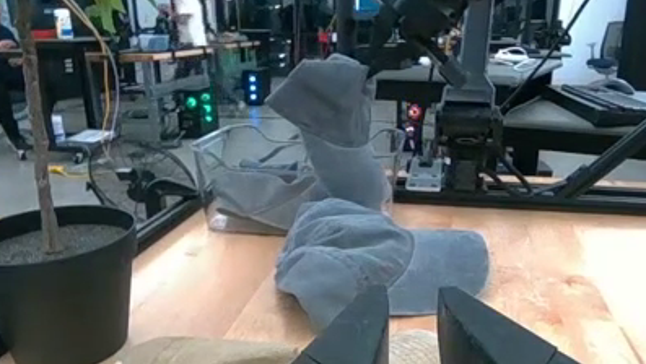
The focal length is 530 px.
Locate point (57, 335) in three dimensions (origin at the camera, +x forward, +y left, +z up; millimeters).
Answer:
(376, 186, -109)

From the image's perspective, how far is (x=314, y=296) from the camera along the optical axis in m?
0.435

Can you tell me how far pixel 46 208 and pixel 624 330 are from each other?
46.6 centimetres

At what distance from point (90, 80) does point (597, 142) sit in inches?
134.22

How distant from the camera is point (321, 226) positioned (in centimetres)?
51.5

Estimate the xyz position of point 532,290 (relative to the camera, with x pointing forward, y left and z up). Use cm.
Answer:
(49.1, -20.3, -10.5)

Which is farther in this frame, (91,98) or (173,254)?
(91,98)

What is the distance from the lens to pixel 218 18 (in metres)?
4.428

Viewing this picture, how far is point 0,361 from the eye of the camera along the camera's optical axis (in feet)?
1.335

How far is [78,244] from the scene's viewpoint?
40.9cm

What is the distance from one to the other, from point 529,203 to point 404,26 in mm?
320

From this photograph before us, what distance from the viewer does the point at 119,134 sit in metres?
3.692

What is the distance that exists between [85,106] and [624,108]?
3488 mm

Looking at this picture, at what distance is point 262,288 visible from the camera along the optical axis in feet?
1.678

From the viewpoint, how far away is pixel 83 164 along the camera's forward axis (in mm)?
3504

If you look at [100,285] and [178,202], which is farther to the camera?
[178,202]

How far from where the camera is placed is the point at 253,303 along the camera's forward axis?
1.597 feet

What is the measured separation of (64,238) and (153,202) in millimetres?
308

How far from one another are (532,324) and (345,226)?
0.191 m

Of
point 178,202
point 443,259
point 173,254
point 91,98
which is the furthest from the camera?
point 91,98

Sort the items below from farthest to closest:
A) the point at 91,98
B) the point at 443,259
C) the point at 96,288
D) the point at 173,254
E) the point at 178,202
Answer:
1. the point at 91,98
2. the point at 178,202
3. the point at 173,254
4. the point at 443,259
5. the point at 96,288

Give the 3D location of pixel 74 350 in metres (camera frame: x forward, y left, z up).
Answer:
(0.386, 0.180, -0.123)

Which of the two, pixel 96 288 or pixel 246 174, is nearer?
pixel 96 288
